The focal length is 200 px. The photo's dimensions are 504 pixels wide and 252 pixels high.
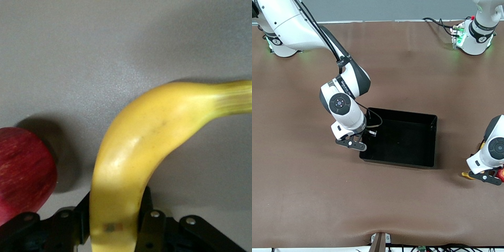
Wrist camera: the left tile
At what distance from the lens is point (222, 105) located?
105 mm

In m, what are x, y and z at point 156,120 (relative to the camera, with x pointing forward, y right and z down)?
(0.107, 0.016, -0.003)

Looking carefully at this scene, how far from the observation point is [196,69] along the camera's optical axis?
0.399ft

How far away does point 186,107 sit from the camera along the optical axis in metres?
0.105

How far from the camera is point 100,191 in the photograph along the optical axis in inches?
4.59

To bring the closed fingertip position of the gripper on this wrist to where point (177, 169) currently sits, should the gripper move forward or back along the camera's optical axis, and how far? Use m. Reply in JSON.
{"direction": "back", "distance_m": 0.022}

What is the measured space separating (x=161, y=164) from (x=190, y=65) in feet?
0.226

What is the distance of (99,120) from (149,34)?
2.62 inches

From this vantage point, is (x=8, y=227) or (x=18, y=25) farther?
(x=18, y=25)

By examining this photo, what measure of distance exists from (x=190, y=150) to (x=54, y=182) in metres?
0.101

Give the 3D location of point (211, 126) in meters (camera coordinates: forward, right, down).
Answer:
(0.128, 0.054, 0.000)

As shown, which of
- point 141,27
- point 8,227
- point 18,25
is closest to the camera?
point 8,227

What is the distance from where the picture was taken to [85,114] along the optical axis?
0.150 metres

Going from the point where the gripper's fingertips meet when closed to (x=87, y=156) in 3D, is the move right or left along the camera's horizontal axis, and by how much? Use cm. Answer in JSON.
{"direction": "left", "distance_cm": 2.4}

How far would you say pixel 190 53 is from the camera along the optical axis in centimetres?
12.1

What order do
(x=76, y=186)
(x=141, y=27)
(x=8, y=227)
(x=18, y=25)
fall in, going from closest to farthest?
(x=8, y=227)
(x=141, y=27)
(x=18, y=25)
(x=76, y=186)

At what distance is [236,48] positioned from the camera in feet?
0.372

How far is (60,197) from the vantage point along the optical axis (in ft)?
0.584

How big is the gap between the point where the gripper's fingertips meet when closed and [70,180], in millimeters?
45

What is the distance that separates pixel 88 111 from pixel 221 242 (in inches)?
4.40

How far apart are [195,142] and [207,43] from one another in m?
0.061

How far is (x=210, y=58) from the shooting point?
0.118 meters

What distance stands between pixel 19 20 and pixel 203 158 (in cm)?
16.0

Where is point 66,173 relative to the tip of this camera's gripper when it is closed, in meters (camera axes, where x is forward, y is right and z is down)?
(0.005, -0.044, -0.025)

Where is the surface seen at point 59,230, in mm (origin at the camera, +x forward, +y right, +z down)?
(96, -32, 50)

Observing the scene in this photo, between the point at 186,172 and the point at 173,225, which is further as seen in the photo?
the point at 186,172

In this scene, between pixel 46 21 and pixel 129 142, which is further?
pixel 46 21
